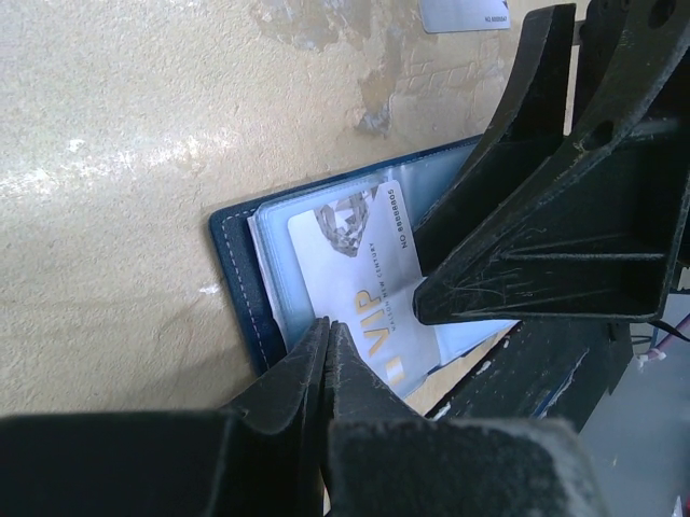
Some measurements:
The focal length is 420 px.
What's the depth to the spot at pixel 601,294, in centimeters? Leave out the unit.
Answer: 14.8
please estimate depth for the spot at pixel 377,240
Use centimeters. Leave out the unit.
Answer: 16.5
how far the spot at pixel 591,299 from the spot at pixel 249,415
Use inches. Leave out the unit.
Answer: 5.0
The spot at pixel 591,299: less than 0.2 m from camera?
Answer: Yes
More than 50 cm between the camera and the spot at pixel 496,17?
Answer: No
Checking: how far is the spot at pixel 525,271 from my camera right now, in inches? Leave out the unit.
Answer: 5.7
